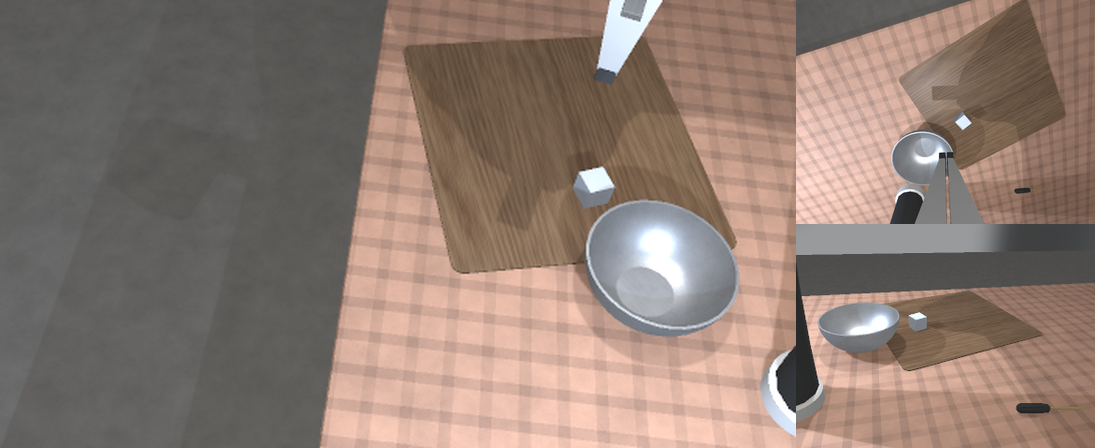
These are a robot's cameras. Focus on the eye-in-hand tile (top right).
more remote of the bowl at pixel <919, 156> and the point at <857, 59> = The bowl at pixel <919, 156>.
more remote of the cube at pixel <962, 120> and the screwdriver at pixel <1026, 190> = The screwdriver.
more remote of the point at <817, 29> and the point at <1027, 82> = The point at <817, 29>.
